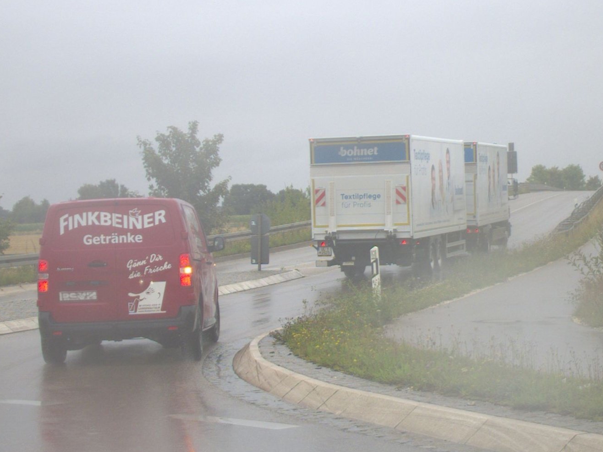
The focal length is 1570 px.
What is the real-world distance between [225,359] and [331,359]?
10.1 ft

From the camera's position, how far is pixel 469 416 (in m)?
10.8

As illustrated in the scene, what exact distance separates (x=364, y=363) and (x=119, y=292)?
403 cm

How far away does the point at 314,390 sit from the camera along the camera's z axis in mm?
13428

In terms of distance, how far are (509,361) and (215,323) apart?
7.06 m

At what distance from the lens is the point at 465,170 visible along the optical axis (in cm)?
4297

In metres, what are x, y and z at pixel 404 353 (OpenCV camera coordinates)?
(0.99, 1.22, 15.13)

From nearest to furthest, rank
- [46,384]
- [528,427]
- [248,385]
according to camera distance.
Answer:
1. [528,427]
2. [248,385]
3. [46,384]

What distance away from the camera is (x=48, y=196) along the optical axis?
17.4 meters

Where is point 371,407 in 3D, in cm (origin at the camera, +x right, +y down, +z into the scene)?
(54, 139, 1215)

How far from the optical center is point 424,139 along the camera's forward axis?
37732 millimetres

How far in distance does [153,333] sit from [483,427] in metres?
7.53

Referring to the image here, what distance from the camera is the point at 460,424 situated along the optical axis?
10.8 m

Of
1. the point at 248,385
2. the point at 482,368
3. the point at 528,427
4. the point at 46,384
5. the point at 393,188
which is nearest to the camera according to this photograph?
the point at 528,427

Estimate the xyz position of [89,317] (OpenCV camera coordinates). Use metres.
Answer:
(-2.36, 1.00, 17.48)

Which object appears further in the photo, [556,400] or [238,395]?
[238,395]

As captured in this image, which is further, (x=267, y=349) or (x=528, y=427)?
(x=267, y=349)

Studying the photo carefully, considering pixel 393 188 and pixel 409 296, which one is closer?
pixel 409 296

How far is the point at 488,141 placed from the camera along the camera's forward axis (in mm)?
46275

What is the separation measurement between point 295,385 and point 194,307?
3616 millimetres

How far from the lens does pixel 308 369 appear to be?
14.4 metres

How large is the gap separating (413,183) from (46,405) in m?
20.9

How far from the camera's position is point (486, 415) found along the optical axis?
11.2 metres
